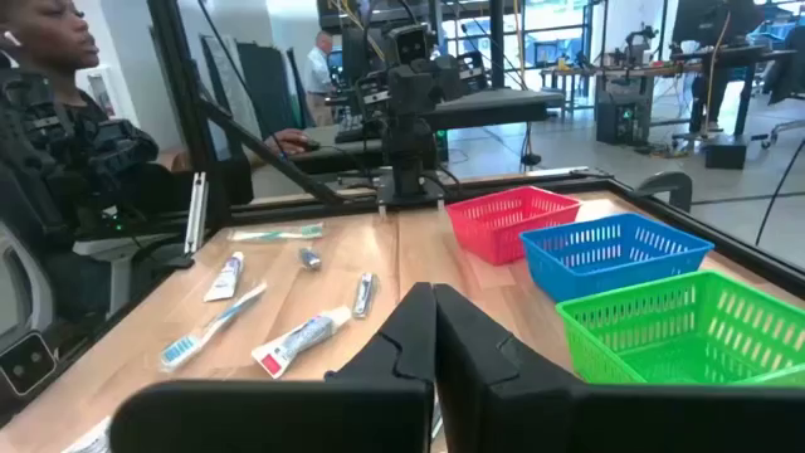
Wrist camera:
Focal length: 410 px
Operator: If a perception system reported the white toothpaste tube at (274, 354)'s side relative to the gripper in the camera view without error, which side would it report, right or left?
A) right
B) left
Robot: B
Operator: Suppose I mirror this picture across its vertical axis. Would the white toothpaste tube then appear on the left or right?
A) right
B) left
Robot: A
